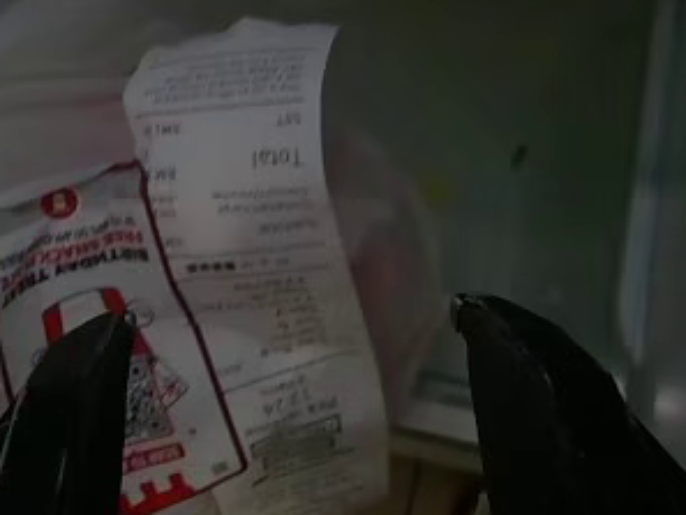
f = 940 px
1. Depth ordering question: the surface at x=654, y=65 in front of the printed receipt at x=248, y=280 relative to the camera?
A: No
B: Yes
A: No
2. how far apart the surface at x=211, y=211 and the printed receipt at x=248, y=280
2.4 cm
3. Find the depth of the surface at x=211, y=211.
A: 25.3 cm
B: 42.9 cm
A: 25.3 cm
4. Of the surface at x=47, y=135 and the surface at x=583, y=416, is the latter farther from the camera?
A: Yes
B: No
B: No
